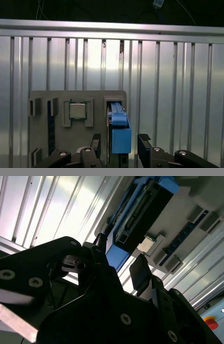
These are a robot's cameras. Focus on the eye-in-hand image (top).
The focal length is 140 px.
The small square silver chip at (x=77, y=110) has a width of 3.3 cm.
The small square silver chip at (x=77, y=110) has a depth from the camera of 28.6 cm.
